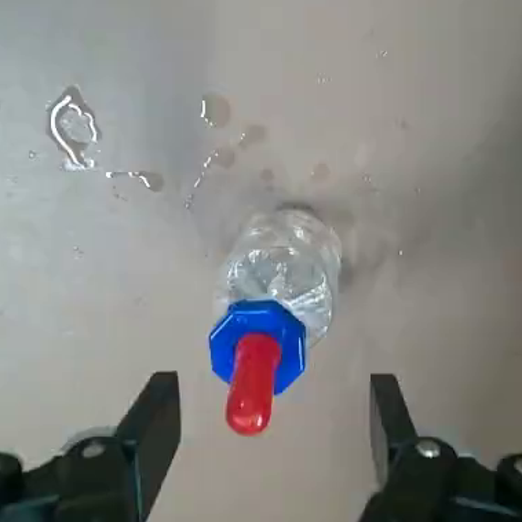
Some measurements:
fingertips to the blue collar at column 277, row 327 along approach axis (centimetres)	3.6
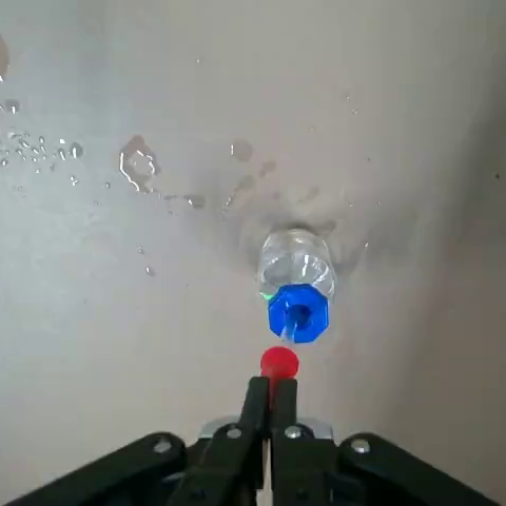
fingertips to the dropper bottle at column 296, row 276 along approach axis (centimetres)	11.8
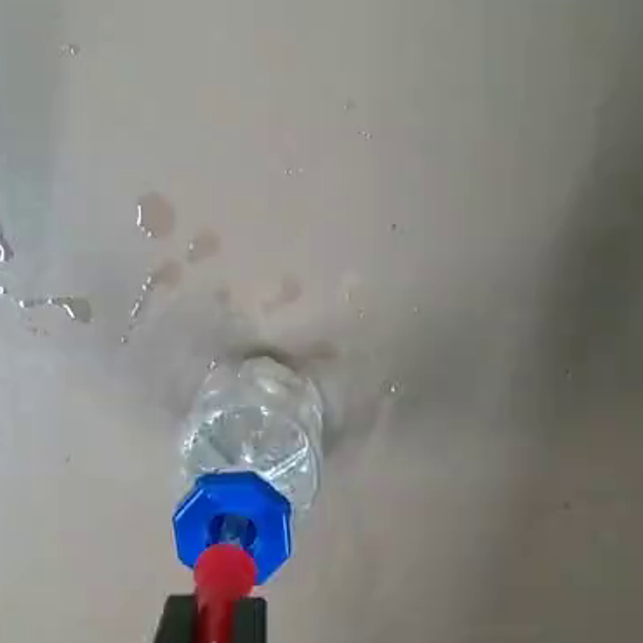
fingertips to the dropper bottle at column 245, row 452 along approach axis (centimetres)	8.5
